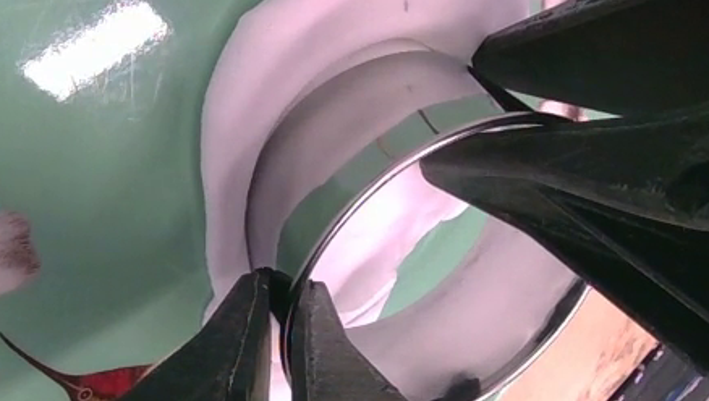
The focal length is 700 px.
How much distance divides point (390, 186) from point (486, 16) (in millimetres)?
50

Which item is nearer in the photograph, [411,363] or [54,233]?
[54,233]

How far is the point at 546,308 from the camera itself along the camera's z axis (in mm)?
190

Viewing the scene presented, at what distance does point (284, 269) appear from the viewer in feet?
0.469

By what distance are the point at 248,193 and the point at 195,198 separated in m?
0.012

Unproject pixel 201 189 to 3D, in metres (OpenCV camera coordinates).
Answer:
(-0.034, -0.002, 0.153)

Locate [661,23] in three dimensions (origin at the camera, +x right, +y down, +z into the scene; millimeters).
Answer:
(58, -34, 133)

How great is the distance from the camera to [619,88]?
155mm

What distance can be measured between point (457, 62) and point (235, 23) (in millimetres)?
57

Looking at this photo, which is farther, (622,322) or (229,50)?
(622,322)

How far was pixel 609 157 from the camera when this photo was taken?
4.67 inches

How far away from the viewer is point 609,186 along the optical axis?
0.116 meters

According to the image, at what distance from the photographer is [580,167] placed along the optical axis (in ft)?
0.405

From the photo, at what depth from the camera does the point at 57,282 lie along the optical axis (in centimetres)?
13.9

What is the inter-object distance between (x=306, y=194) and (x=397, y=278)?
0.072 m

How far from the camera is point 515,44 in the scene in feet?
0.527

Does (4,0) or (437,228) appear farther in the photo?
(437,228)
